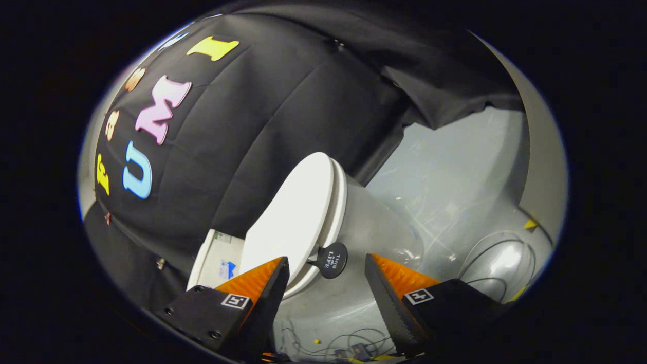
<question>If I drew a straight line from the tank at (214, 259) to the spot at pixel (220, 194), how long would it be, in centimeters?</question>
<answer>43.0 centimeters.</answer>
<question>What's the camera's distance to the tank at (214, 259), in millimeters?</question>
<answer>336 millimeters.</answer>
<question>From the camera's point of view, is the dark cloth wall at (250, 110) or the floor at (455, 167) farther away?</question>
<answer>The dark cloth wall.</answer>
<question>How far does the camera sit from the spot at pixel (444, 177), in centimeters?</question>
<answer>46.9 centimeters.</answer>
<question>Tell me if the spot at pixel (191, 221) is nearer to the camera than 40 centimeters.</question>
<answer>No.</answer>
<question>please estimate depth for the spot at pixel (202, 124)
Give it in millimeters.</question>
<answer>547 millimeters.</answer>
